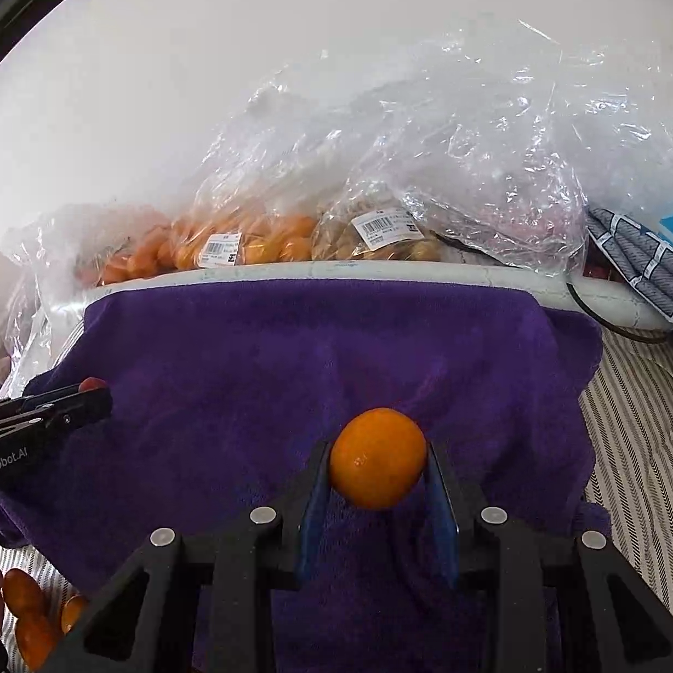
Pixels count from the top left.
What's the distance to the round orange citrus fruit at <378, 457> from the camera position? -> Estimated at 10.2 centimeters.
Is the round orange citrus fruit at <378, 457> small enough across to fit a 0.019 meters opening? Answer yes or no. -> no
